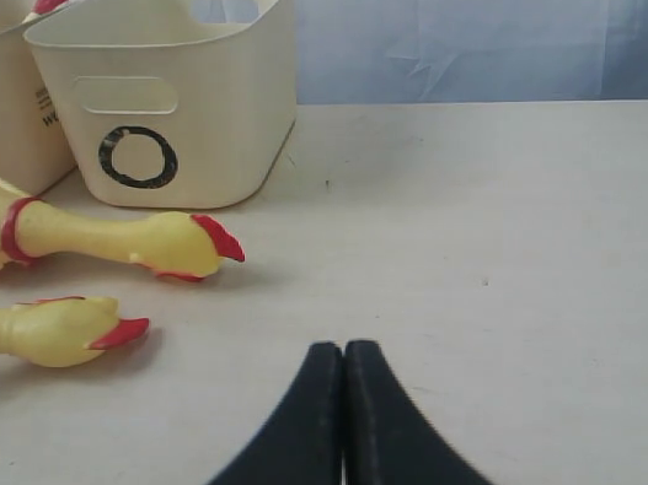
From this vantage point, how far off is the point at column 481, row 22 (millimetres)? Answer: 732 millimetres.
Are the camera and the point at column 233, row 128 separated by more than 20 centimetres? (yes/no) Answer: Yes.
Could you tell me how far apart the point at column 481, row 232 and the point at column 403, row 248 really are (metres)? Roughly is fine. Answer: 0.06 metres.
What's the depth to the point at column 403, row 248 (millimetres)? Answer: 450 millimetres.
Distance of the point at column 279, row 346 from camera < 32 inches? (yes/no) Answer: Yes.
